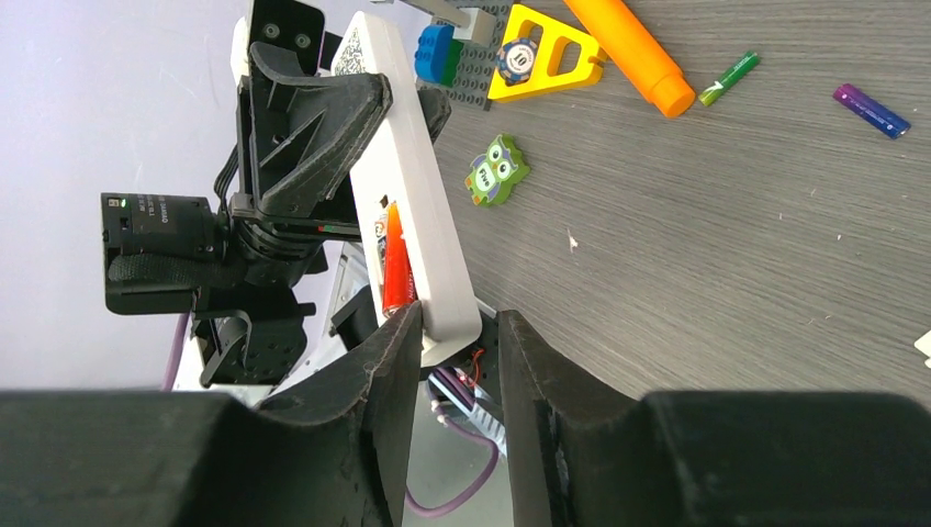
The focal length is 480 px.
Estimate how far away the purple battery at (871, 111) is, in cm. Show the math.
Actual size: about 4.4 cm
Edge pixels: (837, 89), (904, 133)
Apparent size = sqrt((904 - 837)^2 + (133 - 89)^2) = 80 px
Distance from the camera = focal length * actual size / apparent size = 480 * 4.4 / 80 = 26.4 cm
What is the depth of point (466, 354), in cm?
50.4
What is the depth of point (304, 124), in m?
0.203
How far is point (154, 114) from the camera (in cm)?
52.8
